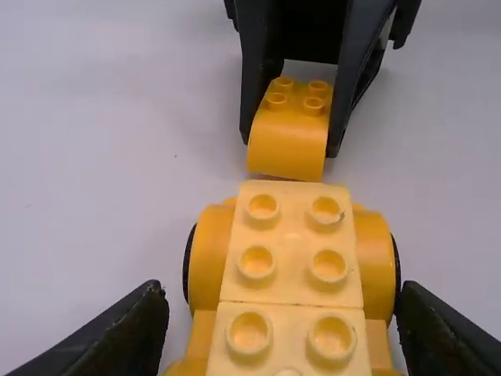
Operator: If the camera faces along -z, as in OpenGL, which would have the larger z coordinate, the yellow plastic block at pixel (x=289, y=133) or the yellow studded block at pixel (x=292, y=237)?
Robot: The yellow studded block
Operator: With one ping from a sonar on the camera, would it pick up the echo off the yellow plastic block at pixel (x=289, y=133) after the one off the yellow studded block at pixel (x=292, y=237)?
Robot: Yes
